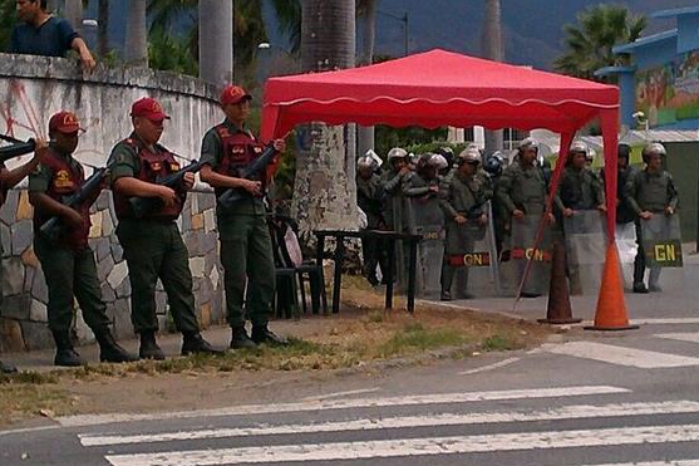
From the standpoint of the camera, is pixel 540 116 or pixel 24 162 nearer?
pixel 24 162

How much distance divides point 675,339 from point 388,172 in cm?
855

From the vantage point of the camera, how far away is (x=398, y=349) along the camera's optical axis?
464 inches

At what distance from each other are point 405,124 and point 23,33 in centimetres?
598

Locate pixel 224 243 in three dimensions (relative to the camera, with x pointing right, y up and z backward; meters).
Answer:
(-0.99, -0.08, -11.73)

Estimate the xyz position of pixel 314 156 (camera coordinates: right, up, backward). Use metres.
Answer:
(-0.46, 0.99, -19.26)

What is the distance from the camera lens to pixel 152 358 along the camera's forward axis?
11294 mm

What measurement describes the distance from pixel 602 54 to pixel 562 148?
164 ft

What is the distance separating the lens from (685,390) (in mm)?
9526

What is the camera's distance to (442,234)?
59.8ft

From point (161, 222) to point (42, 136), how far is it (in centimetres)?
136

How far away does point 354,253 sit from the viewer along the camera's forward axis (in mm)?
21130

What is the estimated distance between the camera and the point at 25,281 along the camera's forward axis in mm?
11867

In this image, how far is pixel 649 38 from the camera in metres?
54.8

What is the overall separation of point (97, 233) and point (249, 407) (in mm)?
3607

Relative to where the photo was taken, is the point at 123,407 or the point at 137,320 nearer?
the point at 123,407

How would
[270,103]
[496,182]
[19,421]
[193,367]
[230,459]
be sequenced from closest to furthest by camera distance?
[230,459]
[19,421]
[193,367]
[270,103]
[496,182]

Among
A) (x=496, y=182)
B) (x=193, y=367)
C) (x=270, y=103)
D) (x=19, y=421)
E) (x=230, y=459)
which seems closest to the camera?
(x=230, y=459)

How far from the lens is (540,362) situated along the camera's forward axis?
11.5 metres

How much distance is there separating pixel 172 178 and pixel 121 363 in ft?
4.69

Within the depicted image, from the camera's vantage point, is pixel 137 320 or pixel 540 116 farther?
pixel 540 116

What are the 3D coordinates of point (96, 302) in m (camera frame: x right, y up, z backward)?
(-1.89, -0.52, -11.12)

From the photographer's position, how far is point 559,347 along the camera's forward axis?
12.6m
